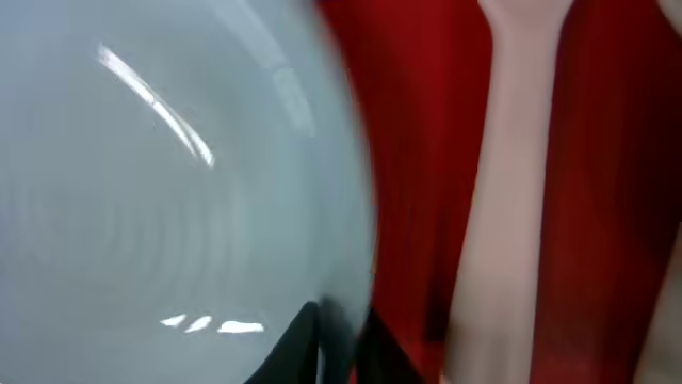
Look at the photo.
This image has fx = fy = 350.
Input: Measure the white utensil handle @ column 512, row 192 to pixel column 652, row 329, straight line. Reply in plain English.
Output: Straight-line distance, the white utensil handle @ column 512, row 192 to pixel column 652, row 329: 1.9 in.
Input: Pixel column 69, row 236 or pixel column 605, row 154: which one is nearer the camera? Answer in a sentence.
Output: Comparing how far pixel column 69, row 236 and pixel column 605, row 154 are from the camera, the nearer is pixel column 605, row 154.
Input: Work out how far the white utensil handle @ column 512, row 192 is from the camera's viewpoint. Answer in a sentence.
Output: From where the picture was taken, the white utensil handle @ column 512, row 192 is about 3.2 in away.
Input: From this vantage point, how far off is pixel column 563, row 118? Answer in a sentence.
Output: From the lens, pixel column 563, row 118 is about 3.1 in away.
